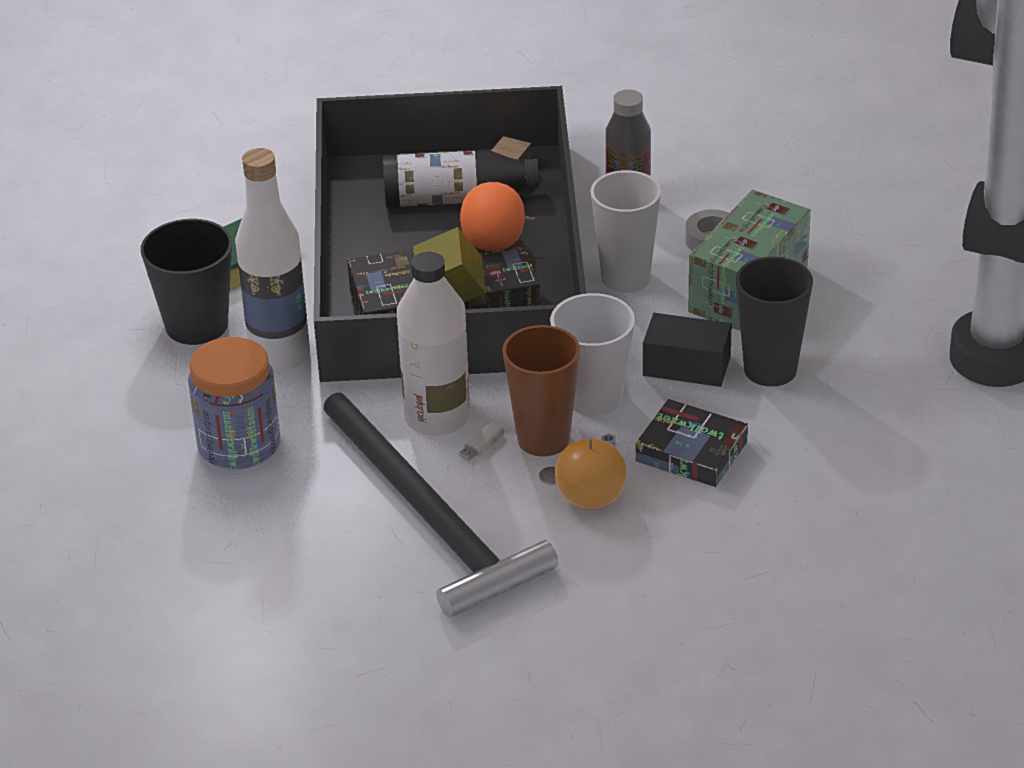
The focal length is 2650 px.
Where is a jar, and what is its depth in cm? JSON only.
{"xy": [233, 403], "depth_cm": 239.7}
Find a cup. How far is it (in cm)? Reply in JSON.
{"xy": [542, 386], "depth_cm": 239.0}
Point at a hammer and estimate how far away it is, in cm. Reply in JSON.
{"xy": [442, 519], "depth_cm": 235.8}
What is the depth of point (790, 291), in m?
2.512
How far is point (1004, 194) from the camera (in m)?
2.383
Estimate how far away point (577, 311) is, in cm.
249.4
